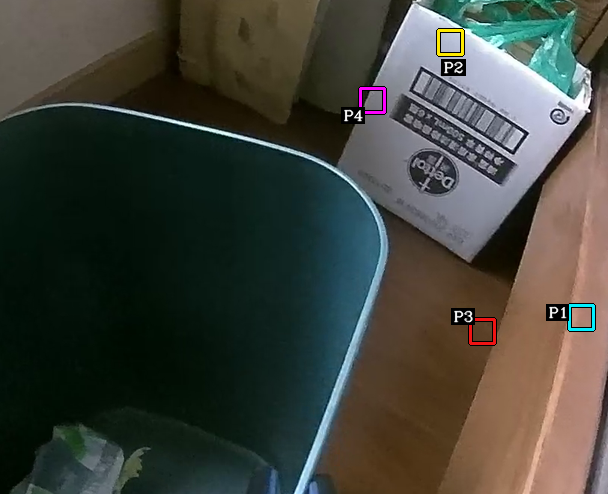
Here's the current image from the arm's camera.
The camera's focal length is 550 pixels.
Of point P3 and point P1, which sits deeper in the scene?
point P3
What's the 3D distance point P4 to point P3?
about 0.295 meters
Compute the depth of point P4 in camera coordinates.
about 0.617 meters
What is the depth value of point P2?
about 0.541 meters
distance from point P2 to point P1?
about 0.351 meters
